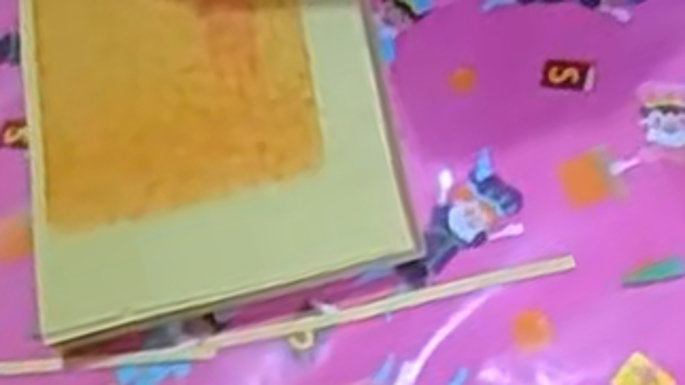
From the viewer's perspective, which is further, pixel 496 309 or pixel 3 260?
pixel 3 260

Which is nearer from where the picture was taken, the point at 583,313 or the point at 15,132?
the point at 583,313

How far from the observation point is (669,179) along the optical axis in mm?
610

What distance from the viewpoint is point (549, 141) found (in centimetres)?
62.6

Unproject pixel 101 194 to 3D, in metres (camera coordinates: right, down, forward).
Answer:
(-0.106, 0.001, 0.651)

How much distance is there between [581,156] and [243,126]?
148 millimetres

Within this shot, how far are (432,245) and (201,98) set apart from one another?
0.12 metres

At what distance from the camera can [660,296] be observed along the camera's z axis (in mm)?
590

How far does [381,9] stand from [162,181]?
127 mm

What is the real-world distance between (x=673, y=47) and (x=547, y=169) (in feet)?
0.26

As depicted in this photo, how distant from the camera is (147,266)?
24.70 inches

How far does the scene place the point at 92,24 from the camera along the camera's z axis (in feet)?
2.27

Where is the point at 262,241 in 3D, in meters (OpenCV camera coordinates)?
(-0.033, 0.020, 0.620)

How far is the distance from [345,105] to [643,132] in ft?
0.42

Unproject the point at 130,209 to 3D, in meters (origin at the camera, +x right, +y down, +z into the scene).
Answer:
(-0.092, 0.007, 0.644)

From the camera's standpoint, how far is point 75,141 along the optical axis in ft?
2.19

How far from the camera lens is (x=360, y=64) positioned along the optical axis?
0.64 meters

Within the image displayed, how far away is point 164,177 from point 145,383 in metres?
0.09

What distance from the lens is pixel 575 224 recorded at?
0.61 meters

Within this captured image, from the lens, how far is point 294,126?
2.097ft

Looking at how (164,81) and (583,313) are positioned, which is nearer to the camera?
(583,313)
